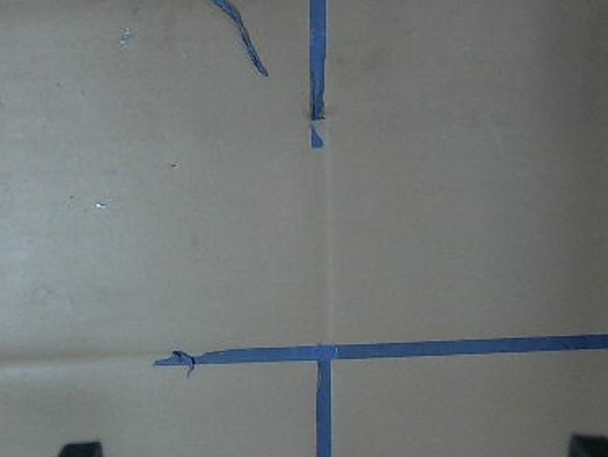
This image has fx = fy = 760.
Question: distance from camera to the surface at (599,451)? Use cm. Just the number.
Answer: 14.0

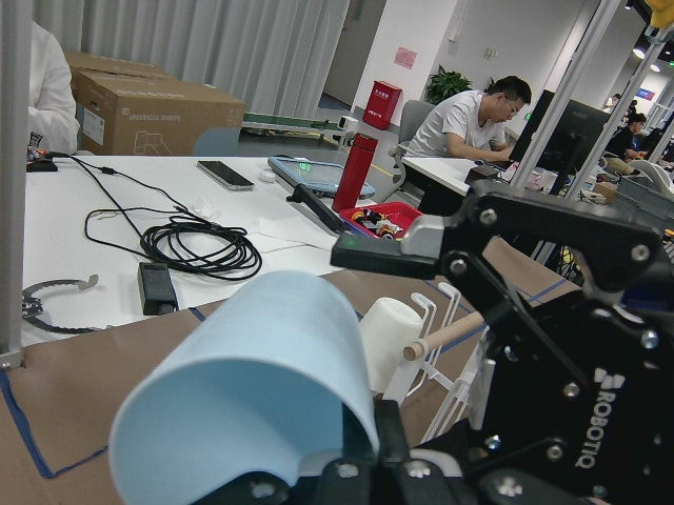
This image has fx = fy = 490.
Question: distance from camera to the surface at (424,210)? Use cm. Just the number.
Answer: 227.0

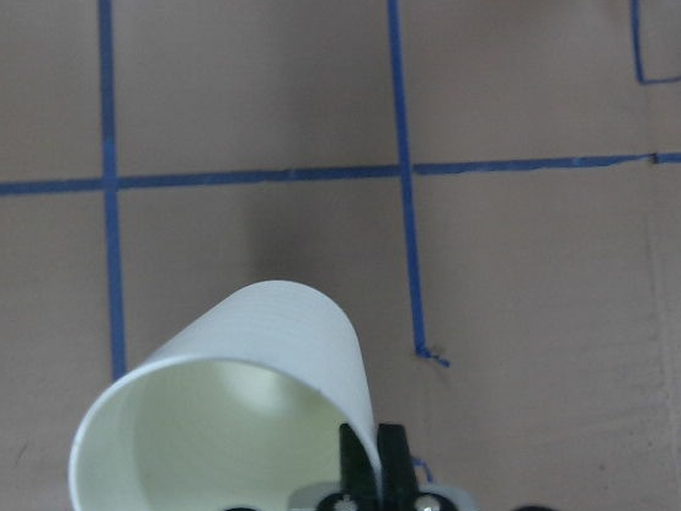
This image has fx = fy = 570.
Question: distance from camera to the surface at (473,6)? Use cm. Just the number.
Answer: 51.9

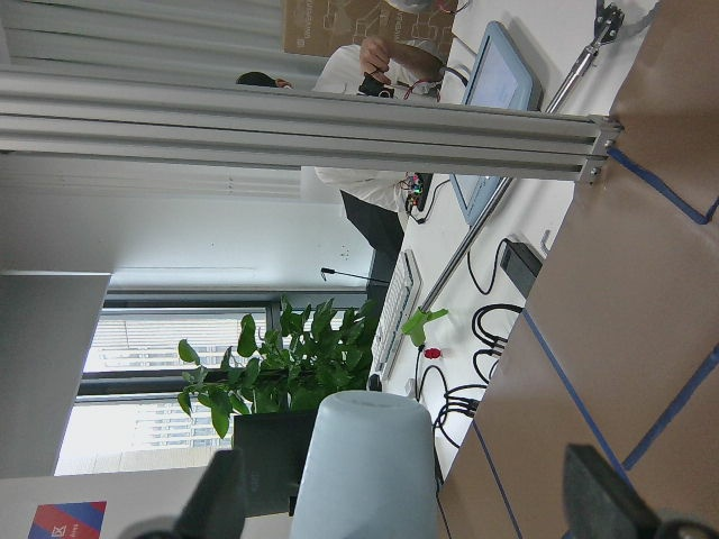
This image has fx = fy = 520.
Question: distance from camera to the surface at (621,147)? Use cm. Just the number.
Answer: 51.3

